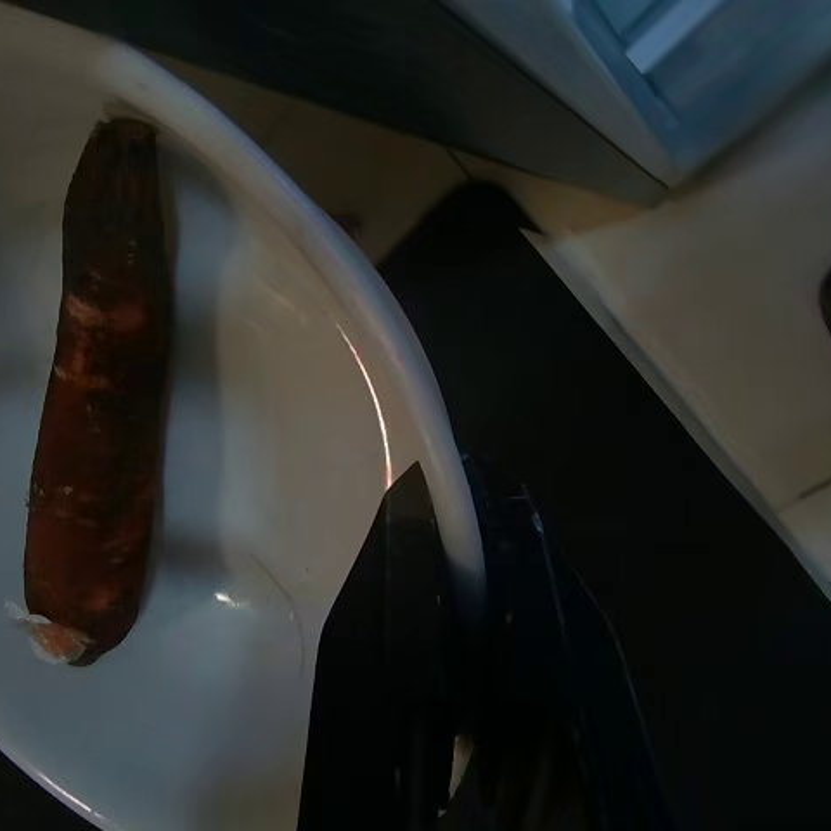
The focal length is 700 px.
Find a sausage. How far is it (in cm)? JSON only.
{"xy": [104, 390], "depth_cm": 12.8}
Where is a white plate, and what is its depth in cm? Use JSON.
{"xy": [284, 347], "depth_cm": 11.7}
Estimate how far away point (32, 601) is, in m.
0.15
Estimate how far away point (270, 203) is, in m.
0.07
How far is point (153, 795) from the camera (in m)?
0.14
